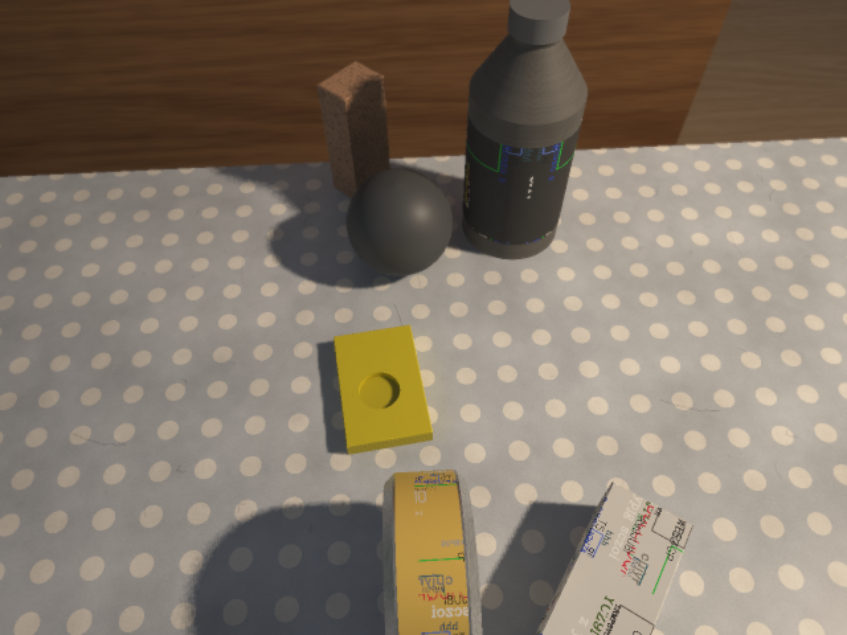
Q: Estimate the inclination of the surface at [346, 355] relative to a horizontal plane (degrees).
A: 0
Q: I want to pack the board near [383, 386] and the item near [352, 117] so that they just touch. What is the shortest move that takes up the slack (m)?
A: 0.118
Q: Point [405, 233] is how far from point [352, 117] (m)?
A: 0.090
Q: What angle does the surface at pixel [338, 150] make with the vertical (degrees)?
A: 0
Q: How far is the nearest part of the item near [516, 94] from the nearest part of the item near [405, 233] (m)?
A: 0.014
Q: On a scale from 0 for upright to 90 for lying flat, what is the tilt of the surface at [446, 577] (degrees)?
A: 74
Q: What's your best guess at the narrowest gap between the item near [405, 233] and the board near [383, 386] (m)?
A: 0.033
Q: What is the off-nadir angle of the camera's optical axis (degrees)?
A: 35
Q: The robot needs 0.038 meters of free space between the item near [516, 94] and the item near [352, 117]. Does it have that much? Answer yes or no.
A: Yes
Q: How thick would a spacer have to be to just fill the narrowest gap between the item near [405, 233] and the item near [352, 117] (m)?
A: 0.027
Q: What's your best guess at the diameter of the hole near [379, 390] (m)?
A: 0.023
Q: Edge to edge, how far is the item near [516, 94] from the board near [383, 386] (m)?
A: 0.081
